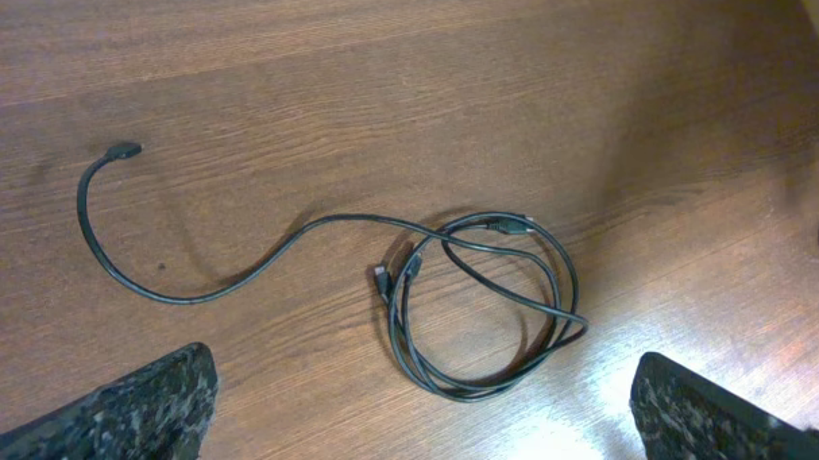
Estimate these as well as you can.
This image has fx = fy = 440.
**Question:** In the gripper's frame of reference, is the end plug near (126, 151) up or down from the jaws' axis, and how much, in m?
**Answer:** You'd move 0.038 m down.

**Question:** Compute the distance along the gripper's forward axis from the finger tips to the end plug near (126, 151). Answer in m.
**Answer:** Something like 0.281 m.

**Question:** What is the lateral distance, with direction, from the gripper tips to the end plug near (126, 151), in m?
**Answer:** Estimate: 0.258 m left.

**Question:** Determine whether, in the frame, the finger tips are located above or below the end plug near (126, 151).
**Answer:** The finger tips appear below the end plug near (126, 151) in the frame.

